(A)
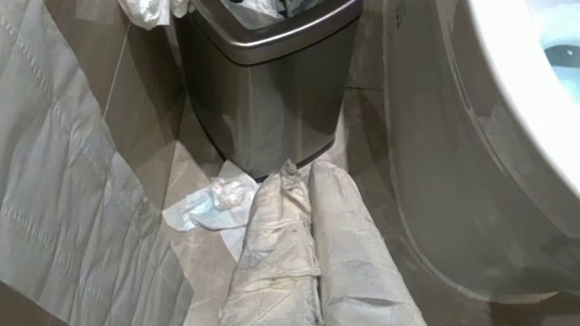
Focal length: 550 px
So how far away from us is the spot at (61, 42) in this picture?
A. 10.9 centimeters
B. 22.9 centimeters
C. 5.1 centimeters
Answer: B
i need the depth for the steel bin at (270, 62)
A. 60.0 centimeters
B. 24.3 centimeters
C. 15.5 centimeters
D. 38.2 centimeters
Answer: A
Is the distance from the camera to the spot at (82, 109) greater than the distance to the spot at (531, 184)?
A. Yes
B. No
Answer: B
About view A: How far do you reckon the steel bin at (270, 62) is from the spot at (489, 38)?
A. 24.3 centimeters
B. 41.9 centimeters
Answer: A
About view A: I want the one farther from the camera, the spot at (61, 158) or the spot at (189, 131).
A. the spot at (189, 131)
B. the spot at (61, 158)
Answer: A
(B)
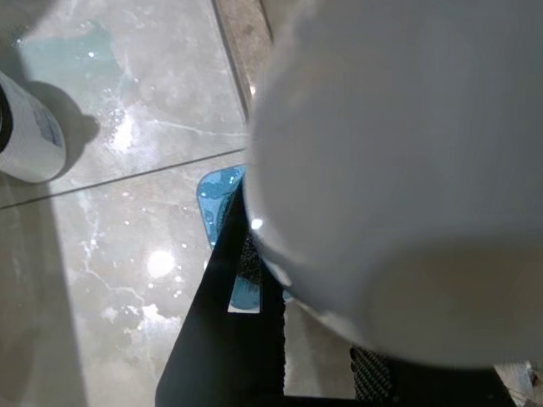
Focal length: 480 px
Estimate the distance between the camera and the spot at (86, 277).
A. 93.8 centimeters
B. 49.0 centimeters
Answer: B
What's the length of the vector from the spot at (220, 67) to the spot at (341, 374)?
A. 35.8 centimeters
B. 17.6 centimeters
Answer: A
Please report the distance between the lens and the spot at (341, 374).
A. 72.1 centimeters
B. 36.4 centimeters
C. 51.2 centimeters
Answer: C
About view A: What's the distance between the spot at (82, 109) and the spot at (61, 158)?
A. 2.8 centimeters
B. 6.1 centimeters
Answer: A
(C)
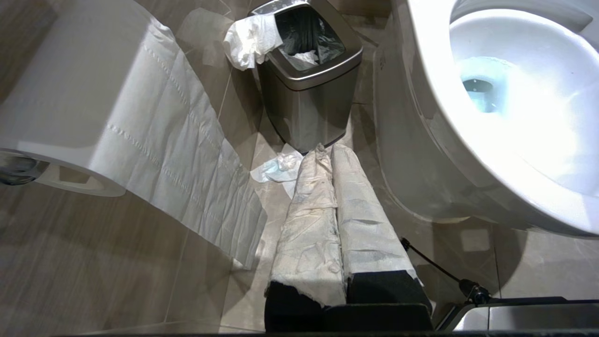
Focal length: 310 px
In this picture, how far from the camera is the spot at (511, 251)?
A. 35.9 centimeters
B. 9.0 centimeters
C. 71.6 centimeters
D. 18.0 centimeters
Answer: C
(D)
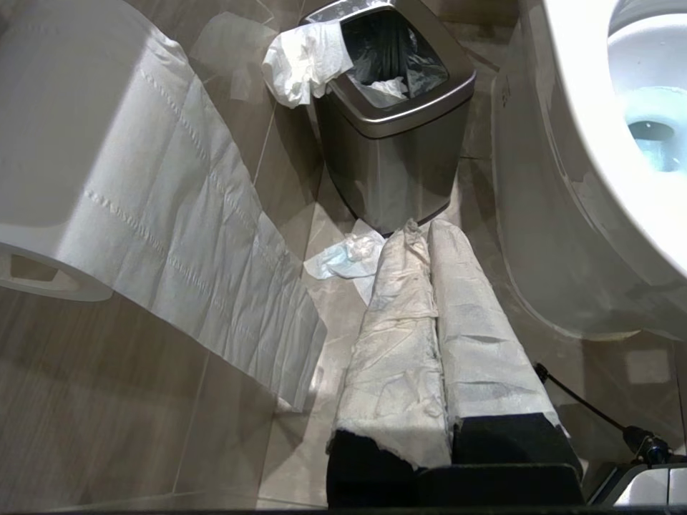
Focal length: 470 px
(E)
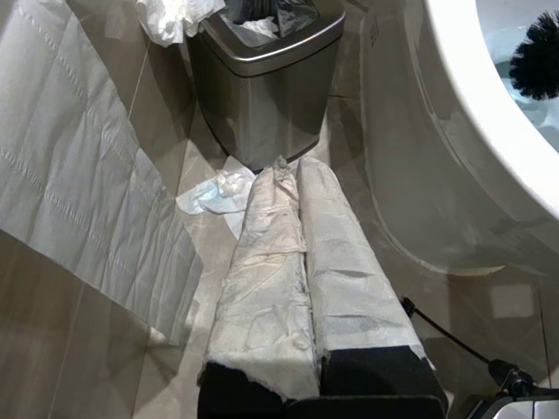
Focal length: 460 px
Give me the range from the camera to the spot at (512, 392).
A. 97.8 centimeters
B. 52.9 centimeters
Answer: B
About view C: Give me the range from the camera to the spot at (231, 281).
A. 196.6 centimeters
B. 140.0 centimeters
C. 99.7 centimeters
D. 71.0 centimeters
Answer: D
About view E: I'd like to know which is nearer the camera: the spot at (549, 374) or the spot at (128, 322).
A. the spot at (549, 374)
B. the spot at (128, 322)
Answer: B
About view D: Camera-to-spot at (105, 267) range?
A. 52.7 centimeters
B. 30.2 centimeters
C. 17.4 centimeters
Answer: C
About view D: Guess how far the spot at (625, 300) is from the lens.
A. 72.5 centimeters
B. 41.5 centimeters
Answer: B
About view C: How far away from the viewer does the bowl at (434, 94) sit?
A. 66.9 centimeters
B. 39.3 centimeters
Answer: B
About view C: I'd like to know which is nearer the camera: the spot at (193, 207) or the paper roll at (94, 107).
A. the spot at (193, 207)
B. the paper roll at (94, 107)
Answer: B
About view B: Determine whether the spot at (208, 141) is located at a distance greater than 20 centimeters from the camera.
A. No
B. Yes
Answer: B
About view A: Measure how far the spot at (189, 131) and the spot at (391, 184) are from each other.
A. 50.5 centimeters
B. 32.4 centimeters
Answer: B
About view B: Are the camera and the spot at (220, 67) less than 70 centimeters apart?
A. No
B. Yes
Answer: B
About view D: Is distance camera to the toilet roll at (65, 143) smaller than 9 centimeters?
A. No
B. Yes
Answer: A
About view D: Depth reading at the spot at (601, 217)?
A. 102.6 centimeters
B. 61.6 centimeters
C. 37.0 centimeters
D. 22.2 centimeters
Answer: C
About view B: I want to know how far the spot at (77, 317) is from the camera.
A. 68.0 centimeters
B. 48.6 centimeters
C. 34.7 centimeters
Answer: B
